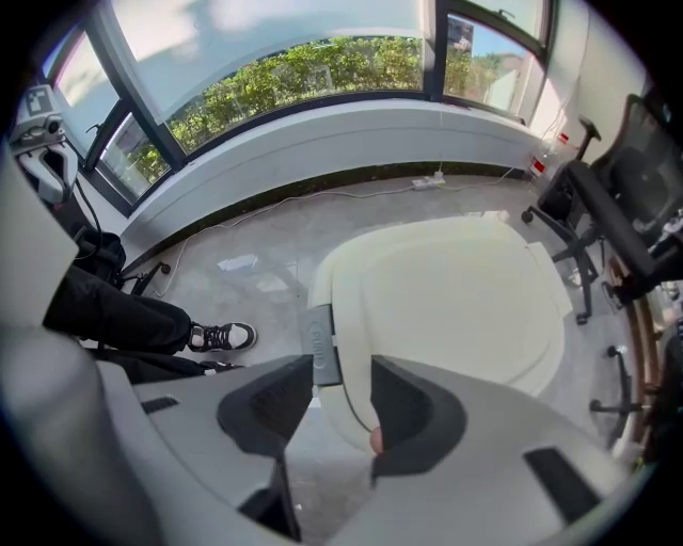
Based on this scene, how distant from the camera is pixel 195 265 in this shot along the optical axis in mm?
768

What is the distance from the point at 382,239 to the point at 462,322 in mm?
103

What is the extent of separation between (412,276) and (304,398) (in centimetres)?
12.6

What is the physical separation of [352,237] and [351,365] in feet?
1.95

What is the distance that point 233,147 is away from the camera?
0.54 meters

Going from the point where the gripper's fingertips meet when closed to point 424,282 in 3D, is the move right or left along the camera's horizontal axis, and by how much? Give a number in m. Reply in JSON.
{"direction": "right", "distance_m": 0.078}

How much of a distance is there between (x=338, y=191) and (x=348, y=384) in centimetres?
88.3

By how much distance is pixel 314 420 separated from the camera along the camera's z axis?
1.294 ft

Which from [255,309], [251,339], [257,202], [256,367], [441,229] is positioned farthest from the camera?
[257,202]

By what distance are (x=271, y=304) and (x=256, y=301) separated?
76mm

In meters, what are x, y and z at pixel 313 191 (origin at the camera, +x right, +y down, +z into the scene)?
(-0.163, -0.471, 0.832)

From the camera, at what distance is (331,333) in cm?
13.1

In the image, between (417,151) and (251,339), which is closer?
(251,339)

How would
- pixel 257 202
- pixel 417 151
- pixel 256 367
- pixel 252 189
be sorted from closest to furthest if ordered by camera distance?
pixel 256 367 < pixel 417 151 < pixel 252 189 < pixel 257 202

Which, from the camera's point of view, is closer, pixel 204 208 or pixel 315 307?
pixel 315 307

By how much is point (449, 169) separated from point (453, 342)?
1073 millimetres

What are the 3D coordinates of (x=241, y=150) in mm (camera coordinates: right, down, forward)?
(-463, -575, 557)

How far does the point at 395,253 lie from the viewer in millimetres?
138

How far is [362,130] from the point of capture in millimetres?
568

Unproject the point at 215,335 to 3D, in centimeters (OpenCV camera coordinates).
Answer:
(-45.1, 21.3, 46.2)

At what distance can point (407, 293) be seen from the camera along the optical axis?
130 millimetres

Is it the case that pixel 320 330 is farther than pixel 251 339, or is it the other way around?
pixel 251 339

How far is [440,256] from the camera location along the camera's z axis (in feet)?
0.43

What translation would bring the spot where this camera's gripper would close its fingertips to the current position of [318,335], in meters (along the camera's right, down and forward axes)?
(-0.014, 0.000, 0.030)

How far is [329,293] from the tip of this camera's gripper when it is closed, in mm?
52

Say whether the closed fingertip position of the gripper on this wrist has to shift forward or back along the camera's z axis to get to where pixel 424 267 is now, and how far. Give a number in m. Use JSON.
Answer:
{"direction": "forward", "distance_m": 0.026}

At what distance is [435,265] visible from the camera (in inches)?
5.17
